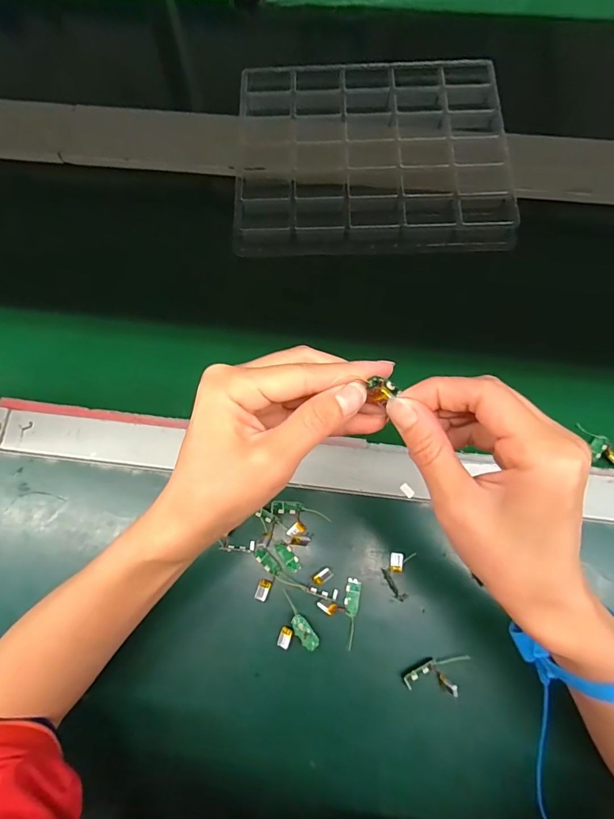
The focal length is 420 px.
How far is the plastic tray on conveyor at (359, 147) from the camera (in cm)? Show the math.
Edges: (236, 157), (510, 157)
Actual span ~ 30.7 cm
Span in the image = 510 - 236 = 274 px
Depth = focal length * actual span / span in the image = 420 * 30.7 / 274 = 47.1 cm
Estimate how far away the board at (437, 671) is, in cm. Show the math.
Edges: (402, 681), (470, 657)
Actual span ~ 5.5 cm
Span in the image = sqrt((470 - 402)**2 + (681 - 657)**2) = 72 px
Depth = focal length * actual span / span in the image = 420 * 5.5 / 72 = 32.1 cm
